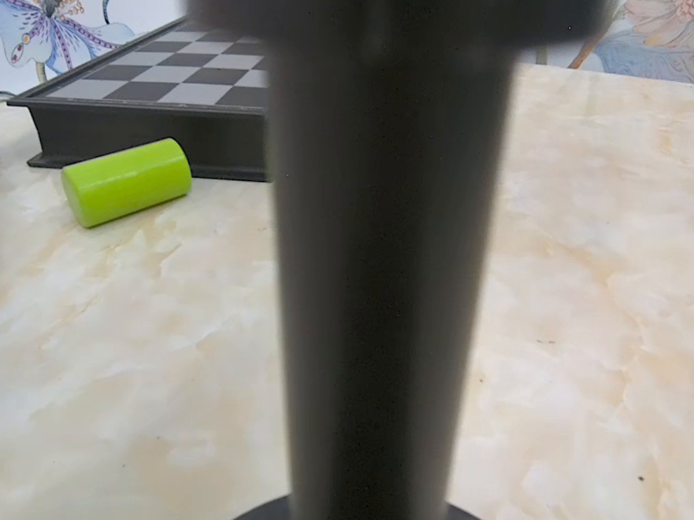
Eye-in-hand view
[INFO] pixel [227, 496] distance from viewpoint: 15.6 cm.
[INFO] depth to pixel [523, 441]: 16.9 cm.
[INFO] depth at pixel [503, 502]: 15.3 cm.
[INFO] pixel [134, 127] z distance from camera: 32.2 cm.
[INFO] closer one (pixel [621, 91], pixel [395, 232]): Pixel [395, 232].
